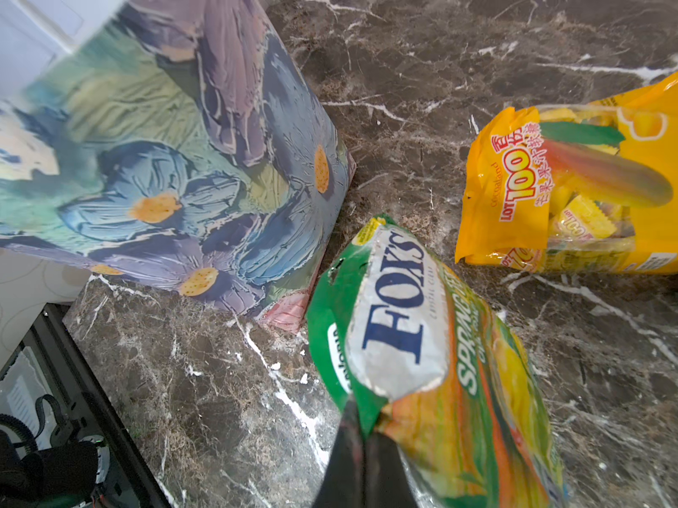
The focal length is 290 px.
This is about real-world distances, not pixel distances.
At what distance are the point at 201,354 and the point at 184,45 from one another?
1.141 ft

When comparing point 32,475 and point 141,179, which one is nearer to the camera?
point 141,179

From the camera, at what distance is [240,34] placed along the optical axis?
0.132 metres

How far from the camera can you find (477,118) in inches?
12.20

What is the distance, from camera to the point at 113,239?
146 mm

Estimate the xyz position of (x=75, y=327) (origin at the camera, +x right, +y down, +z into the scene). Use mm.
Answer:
(-422, 112, 503)

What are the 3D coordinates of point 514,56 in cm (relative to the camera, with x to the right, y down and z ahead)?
(20.6, -21.6, 31.2)

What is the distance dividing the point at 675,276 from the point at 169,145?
34.9cm

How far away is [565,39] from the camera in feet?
0.961

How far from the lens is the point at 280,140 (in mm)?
179

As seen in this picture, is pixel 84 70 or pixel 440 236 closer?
pixel 84 70

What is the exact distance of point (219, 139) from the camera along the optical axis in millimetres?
139

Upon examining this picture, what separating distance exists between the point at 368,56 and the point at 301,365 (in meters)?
0.404

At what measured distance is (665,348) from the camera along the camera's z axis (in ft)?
0.627

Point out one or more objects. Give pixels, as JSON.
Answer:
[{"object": "green packet", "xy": [403, 335]}]

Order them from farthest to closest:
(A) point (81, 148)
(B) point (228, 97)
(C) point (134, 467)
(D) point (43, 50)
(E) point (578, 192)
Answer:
(C) point (134, 467)
(E) point (578, 192)
(B) point (228, 97)
(A) point (81, 148)
(D) point (43, 50)

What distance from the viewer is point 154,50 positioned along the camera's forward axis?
10.2 cm

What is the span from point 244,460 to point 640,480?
339 mm
